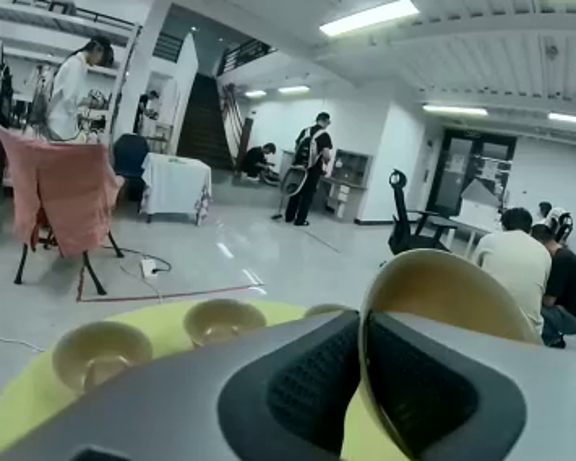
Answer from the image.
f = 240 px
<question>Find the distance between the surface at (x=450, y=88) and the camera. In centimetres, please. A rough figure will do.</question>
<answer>339 centimetres</answer>
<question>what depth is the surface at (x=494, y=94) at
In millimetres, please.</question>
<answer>2836 millimetres</answer>
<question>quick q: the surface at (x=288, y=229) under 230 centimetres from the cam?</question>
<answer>no</answer>
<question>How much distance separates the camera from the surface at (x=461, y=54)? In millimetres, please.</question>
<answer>2241 millimetres</answer>
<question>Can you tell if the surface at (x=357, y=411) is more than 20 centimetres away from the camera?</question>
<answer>yes</answer>
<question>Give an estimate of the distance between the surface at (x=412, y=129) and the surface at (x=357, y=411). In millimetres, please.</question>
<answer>5193 millimetres</answer>
